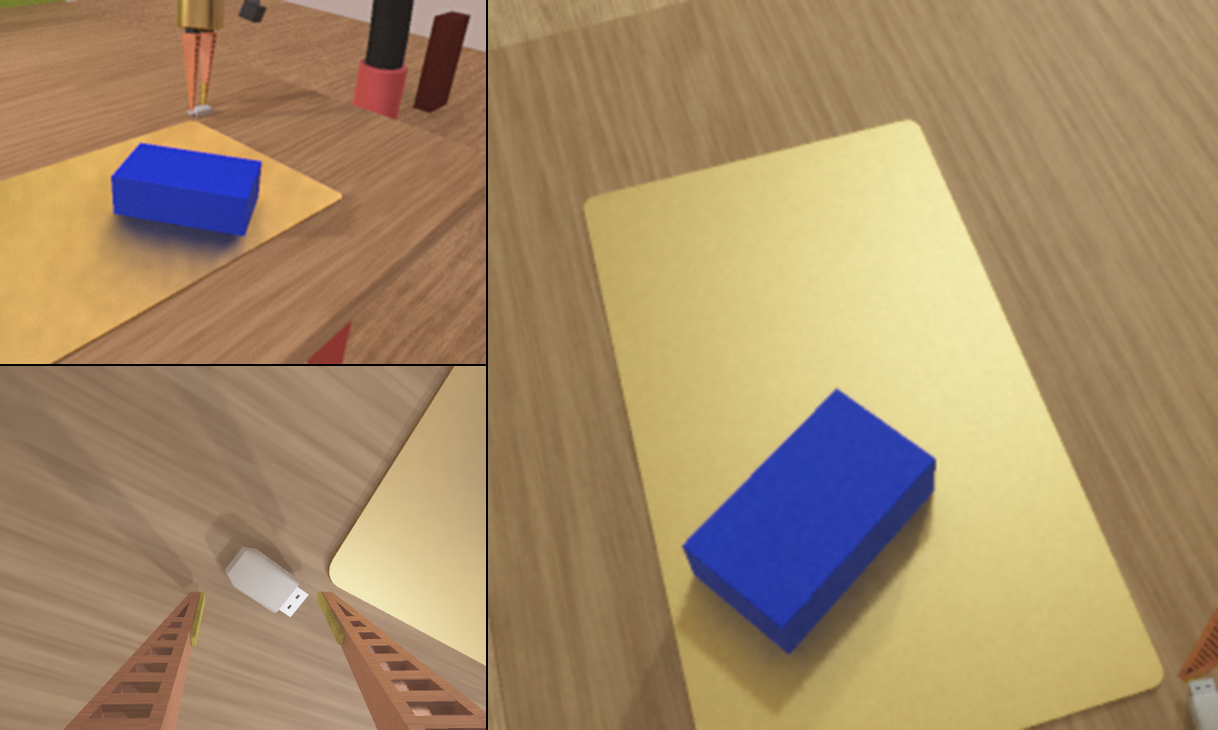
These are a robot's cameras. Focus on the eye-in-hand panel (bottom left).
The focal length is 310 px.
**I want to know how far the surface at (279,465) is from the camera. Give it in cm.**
13.7 cm

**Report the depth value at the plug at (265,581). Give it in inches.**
5.5 in

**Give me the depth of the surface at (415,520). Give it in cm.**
15.7 cm

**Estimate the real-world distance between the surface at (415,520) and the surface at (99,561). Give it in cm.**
15.0 cm

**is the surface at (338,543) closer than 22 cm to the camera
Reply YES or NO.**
YES

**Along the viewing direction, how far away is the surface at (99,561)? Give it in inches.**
5.2 in

